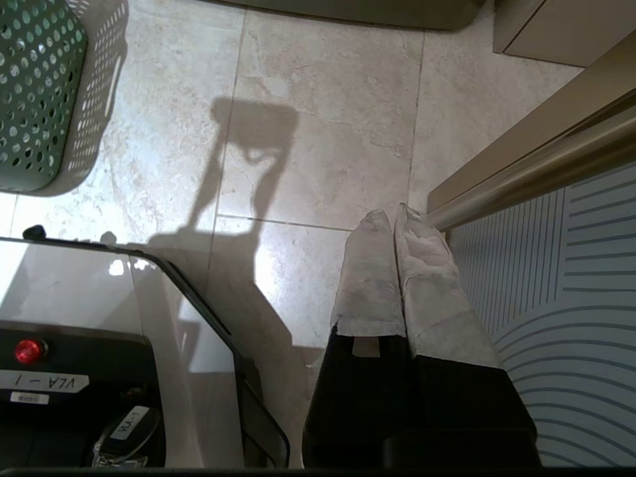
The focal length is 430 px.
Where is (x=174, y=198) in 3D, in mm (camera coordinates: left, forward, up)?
(254, 781, 72)

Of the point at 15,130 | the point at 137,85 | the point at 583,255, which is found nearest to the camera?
the point at 583,255

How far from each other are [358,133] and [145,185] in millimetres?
395

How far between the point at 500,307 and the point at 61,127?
75.2 cm

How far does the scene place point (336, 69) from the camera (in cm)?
79.8

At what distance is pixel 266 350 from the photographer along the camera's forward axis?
0.755 metres

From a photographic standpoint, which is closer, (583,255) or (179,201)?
(583,255)

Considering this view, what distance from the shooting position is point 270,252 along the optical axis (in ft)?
2.530

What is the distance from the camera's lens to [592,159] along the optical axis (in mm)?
180

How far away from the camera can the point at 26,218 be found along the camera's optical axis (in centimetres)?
77.9

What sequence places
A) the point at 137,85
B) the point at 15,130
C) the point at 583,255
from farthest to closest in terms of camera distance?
the point at 137,85 → the point at 15,130 → the point at 583,255

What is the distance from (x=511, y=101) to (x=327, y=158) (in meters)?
0.375

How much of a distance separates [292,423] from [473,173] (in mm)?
515

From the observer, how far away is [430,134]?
78.6 centimetres

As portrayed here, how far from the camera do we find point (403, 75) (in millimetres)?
795

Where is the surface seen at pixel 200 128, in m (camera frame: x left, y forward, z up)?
(0.212, 0.791, 0.201)

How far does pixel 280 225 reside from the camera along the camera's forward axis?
77.5 centimetres

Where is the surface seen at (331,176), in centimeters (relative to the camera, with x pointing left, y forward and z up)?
(-2.6, 78.2, 11.4)

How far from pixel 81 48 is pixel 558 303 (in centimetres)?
85.4

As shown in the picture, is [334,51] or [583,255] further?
[334,51]

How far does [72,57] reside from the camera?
0.758 metres

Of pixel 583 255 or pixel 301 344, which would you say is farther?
pixel 301 344

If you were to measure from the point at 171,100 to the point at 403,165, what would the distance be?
440 millimetres
